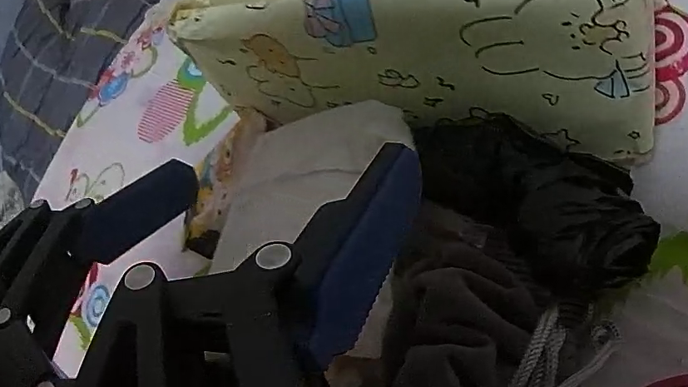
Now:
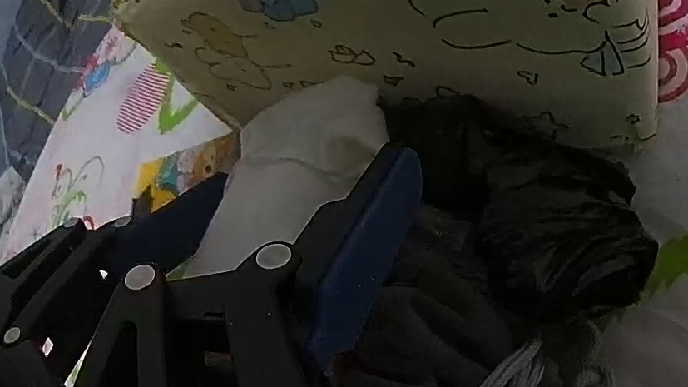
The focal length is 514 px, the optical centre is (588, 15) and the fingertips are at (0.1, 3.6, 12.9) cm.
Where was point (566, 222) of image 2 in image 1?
[585, 214]
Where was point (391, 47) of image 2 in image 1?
[435, 72]
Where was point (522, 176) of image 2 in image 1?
[548, 177]
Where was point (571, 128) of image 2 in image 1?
[582, 143]
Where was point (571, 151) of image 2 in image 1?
[585, 158]
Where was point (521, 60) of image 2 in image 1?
[546, 84]
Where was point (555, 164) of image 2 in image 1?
[572, 168]
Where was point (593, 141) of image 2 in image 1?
[600, 153]
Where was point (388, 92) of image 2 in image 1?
[425, 113]
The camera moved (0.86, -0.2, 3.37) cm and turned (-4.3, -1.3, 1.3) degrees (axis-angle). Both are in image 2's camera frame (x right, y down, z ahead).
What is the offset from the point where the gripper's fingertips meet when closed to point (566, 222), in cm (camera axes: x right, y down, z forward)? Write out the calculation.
Same point in image 1: (585, 214)
Lens distortion: small
With the camera's turn undone = (585, 214) rotated by (4.3, 1.3, -1.3) degrees = (601, 171)
Parallax in y = 171 − 222 = -51 px
Pixels from centre = 171 − 15 = 156 px
Depth = (focal length × move down − pixels from centre × move ahead) ÷ parallax = (514 × (-0.2) − 156 × 3.37) ÷ (-51) = (-102.8 − 525.72) ÷ (-51) = -628.52 ÷ (-51) = 12.3 cm
Right of the camera ≈ -0.6 cm
Down from the camera ≈ 5.3 cm
Offset = (right, down, depth) − fingertips = (-0.6, 5.3, 12.3) − (0.1, 3.6, 12.9) = (-0.7, 1.7, -0.6) cm
Between the fingers? maybe
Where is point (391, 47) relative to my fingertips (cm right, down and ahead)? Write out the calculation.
Same point in image 1: (435, 72)
Lens distortion: too large to triangulate
Depth ≈ 13.9 cm
Right of the camera ≈ -5.6 cm
Down from the camera ≈ 0.9 cm
Offset = (right, down, depth) − fingertips = (-5.6, 0.9, 13.9) − (0.1, 3.6, 12.9) = (-5.7, -2.7, 1.0) cm
Between the fingers? no
